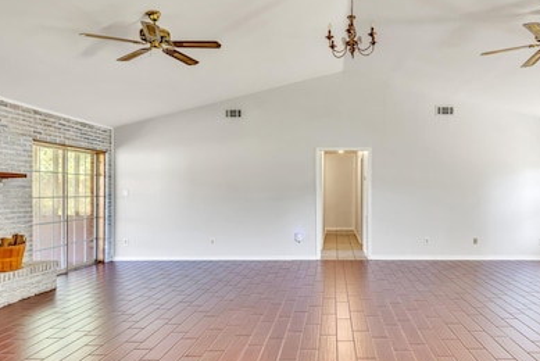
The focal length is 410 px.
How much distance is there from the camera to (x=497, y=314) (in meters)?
3.93

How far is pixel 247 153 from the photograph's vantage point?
7.35 m

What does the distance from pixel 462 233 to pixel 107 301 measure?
18.2ft

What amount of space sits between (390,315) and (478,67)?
352 cm

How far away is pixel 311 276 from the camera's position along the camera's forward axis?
587cm

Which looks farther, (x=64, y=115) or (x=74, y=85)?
(x=64, y=115)

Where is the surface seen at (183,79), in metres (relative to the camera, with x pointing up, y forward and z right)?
(1.39, 5.95, -1.15)

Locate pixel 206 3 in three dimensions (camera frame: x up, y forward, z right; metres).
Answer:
(1.60, 3.88, -0.55)

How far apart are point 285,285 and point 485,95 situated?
4.39 meters

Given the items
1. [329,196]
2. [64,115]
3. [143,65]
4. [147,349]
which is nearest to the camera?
[147,349]

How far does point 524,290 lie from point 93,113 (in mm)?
6598

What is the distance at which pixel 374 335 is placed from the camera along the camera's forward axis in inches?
138

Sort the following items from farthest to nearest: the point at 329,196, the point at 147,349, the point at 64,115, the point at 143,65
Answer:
the point at 329,196
the point at 64,115
the point at 143,65
the point at 147,349

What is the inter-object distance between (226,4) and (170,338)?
305 centimetres

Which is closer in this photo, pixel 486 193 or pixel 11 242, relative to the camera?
pixel 11 242

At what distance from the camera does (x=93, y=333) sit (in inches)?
153

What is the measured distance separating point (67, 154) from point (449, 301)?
5.96 meters

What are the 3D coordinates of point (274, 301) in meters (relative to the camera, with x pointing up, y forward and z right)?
(-1.38, 4.69, 0.07)

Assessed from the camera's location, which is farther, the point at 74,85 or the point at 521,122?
the point at 521,122

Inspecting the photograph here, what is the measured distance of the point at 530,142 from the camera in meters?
6.66

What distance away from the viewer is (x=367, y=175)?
720cm

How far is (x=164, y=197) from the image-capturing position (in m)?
7.54

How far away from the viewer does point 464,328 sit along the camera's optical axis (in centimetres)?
357
